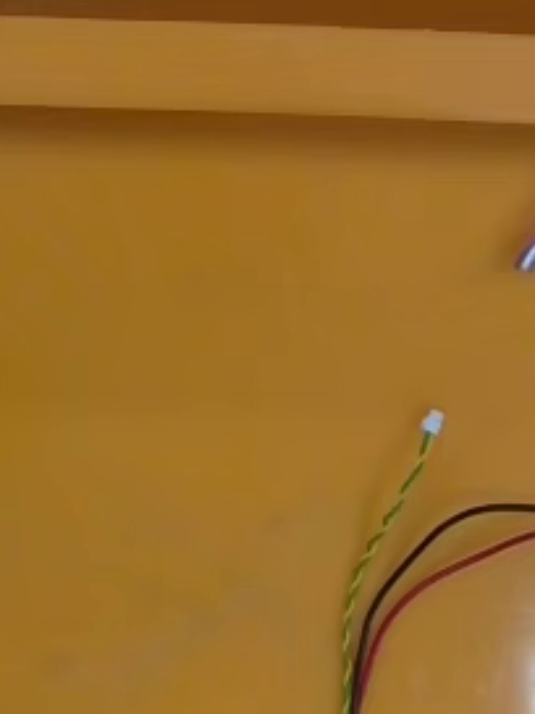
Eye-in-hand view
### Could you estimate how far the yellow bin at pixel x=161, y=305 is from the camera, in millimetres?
Looks like 259 mm.

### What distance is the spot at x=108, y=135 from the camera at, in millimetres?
I'd say 244 mm.

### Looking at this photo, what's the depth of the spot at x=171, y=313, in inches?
Its depth is about 10 in.

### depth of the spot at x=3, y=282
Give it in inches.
Roughly 10 in from the viewpoint.

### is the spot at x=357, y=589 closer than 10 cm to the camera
No.

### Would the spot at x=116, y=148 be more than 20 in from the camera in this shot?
No.

